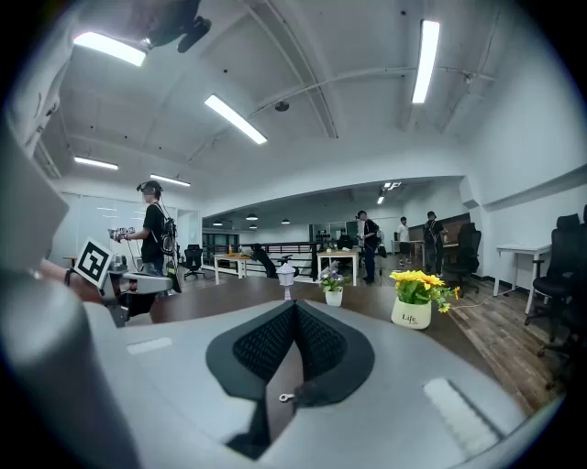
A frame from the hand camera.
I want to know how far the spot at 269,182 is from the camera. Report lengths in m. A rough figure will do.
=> approx. 3.48 metres
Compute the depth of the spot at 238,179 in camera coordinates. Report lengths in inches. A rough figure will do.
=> approx. 156 inches
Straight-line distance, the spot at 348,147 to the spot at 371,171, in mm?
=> approx. 715 millimetres
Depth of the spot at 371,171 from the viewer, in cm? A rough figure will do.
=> approx. 237 centimetres
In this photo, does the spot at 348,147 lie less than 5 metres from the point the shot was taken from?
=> yep
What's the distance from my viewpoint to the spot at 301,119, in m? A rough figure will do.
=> approx. 2.30 metres
